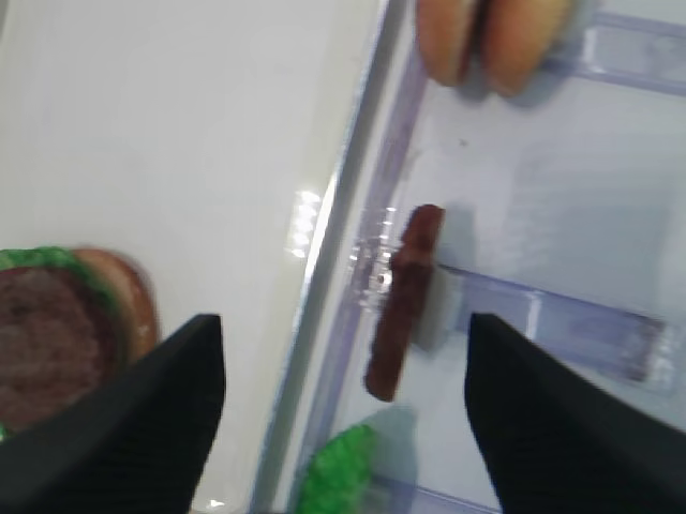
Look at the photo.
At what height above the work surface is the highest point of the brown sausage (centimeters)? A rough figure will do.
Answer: It reaches 10 centimeters.
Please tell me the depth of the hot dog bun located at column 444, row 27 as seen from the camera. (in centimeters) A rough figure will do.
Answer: That's 20 centimeters.
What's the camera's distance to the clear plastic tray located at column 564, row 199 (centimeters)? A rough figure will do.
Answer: Its depth is about 28 centimeters.
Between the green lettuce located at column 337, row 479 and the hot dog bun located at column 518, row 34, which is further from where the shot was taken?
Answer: The green lettuce is further away.
